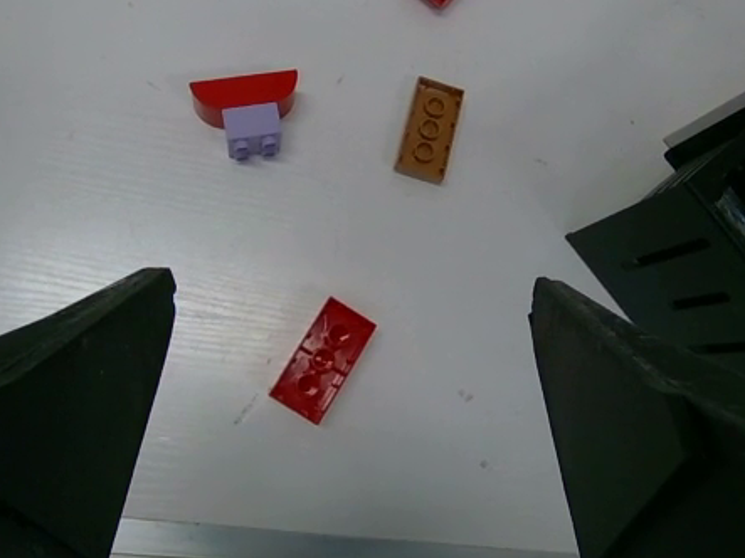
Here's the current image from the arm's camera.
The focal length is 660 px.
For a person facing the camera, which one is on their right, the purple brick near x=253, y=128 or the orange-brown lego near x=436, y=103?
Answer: the purple brick
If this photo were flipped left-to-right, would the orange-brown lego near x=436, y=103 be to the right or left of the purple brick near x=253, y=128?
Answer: left
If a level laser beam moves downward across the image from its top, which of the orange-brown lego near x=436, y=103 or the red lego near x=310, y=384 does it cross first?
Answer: the orange-brown lego
